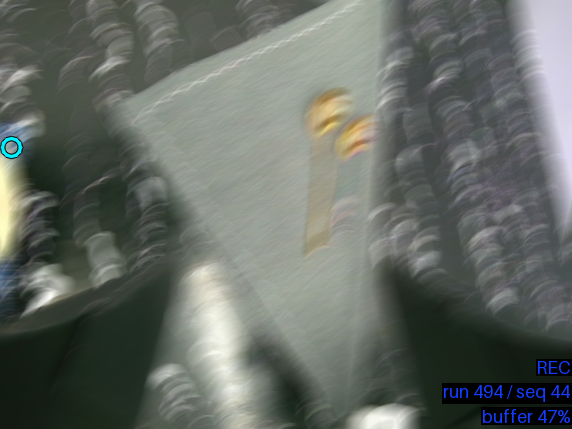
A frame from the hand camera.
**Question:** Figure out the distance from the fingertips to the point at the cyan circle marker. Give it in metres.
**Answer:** 0.226

